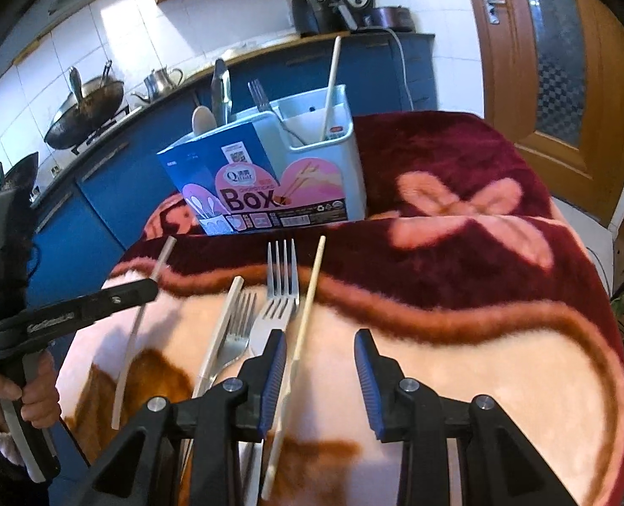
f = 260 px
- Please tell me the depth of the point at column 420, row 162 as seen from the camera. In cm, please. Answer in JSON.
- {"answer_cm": 27.0}
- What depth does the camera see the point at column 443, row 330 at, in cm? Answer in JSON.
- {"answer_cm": 13.4}
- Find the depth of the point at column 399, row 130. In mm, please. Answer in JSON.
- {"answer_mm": 351}
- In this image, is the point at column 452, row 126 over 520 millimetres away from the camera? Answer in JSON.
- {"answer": false}
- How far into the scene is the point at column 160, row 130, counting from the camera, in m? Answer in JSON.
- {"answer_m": 0.526}
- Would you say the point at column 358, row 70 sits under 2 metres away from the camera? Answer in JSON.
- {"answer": true}
